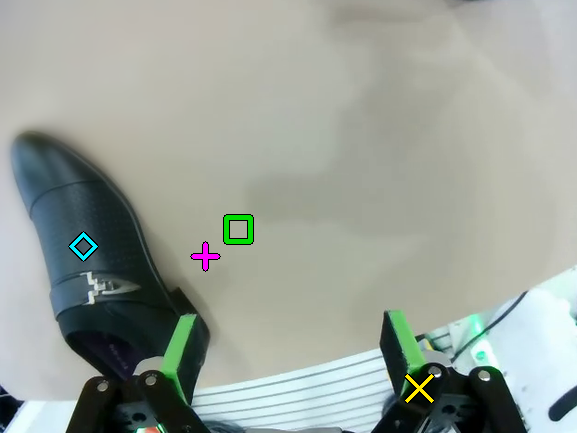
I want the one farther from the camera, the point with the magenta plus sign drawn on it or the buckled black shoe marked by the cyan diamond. point with the magenta plus sign drawn on it
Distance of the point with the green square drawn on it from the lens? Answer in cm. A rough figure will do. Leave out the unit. 27
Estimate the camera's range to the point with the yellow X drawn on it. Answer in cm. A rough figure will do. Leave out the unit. 8
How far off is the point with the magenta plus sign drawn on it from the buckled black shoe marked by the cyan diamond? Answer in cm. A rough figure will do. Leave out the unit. 10
